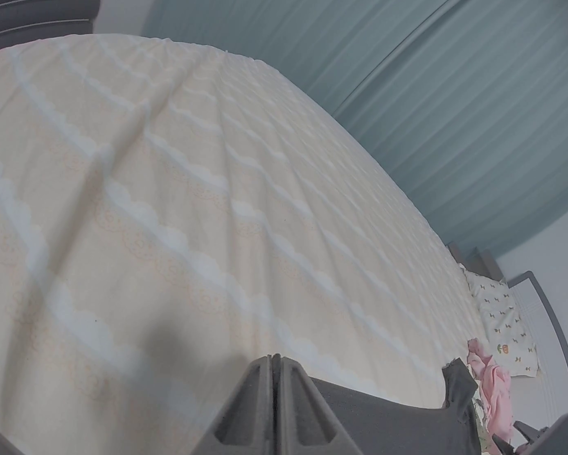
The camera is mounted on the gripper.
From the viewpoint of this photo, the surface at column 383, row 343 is 8.4 in away.
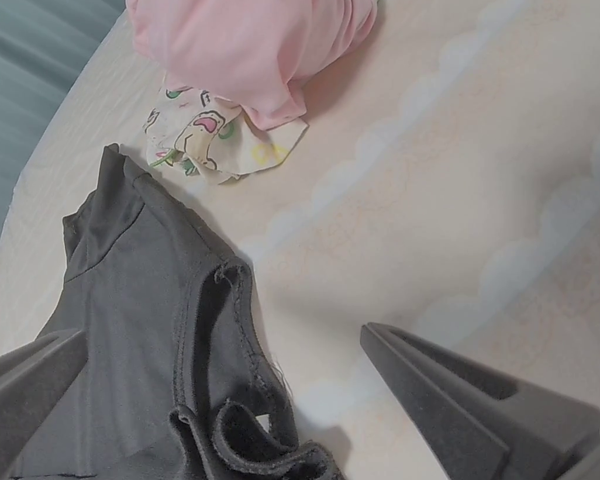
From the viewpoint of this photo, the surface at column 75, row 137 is 19.2 in away.
